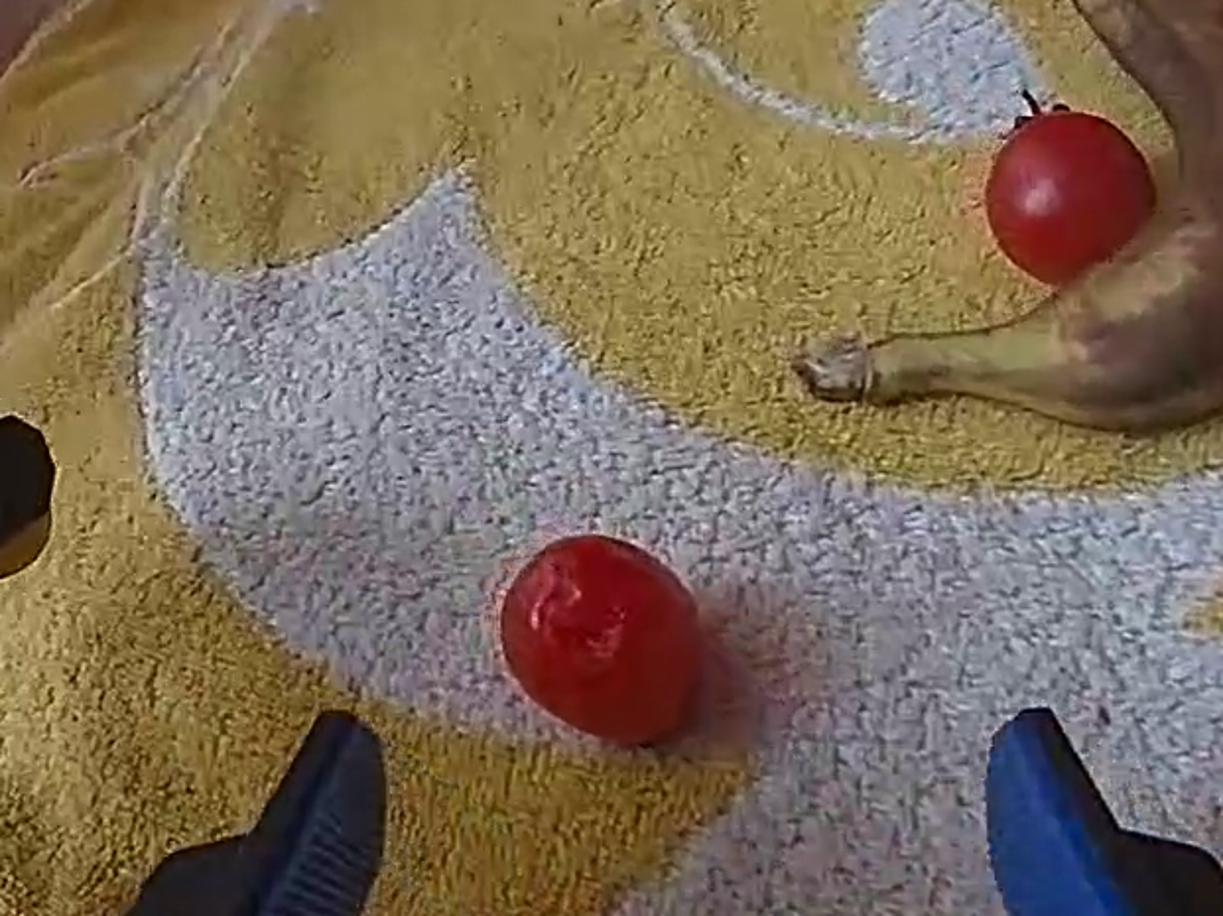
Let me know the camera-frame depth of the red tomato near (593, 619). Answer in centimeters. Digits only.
16
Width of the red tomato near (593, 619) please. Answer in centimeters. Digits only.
3
